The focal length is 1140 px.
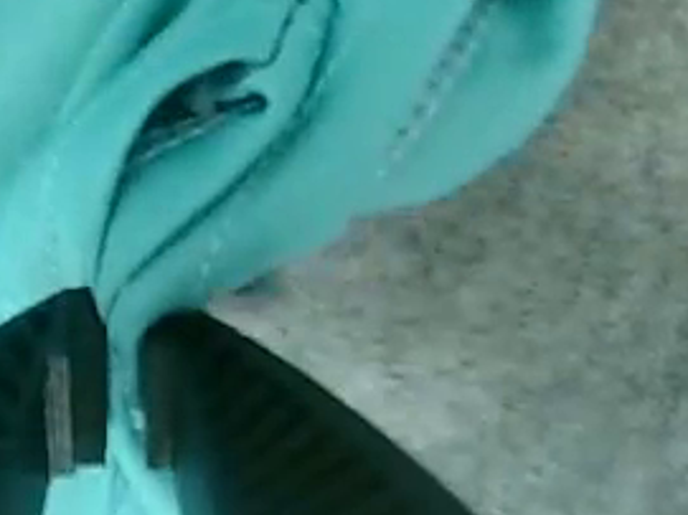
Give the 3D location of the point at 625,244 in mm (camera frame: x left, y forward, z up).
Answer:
(-41, 179, 2)

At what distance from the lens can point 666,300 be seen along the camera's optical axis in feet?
0.605

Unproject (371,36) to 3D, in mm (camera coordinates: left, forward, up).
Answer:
(-3, 135, 26)

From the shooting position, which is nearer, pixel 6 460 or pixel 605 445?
pixel 6 460

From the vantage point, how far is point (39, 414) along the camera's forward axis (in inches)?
4.44

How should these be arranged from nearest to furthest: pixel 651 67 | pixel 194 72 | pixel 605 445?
1. pixel 194 72
2. pixel 651 67
3. pixel 605 445

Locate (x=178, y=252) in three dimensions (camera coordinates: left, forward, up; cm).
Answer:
(2.0, 14.0, 0.0)

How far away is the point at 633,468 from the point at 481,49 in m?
0.089

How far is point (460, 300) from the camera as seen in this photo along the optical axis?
7.10 inches

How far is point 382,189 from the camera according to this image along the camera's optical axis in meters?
0.142

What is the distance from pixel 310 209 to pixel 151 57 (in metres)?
0.027

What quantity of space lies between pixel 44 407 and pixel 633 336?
103 mm

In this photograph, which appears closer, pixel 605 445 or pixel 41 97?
pixel 41 97

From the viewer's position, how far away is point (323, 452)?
0.354 ft

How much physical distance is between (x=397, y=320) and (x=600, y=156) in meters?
0.039

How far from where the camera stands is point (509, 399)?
19.1cm

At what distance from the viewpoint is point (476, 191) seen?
171 mm

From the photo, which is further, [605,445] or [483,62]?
[605,445]

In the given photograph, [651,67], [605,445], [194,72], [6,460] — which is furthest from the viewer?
[605,445]

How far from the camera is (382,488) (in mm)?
102

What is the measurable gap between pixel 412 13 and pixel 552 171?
0.151 feet

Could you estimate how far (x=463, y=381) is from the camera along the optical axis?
18.8 centimetres

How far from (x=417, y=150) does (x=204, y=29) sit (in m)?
0.030
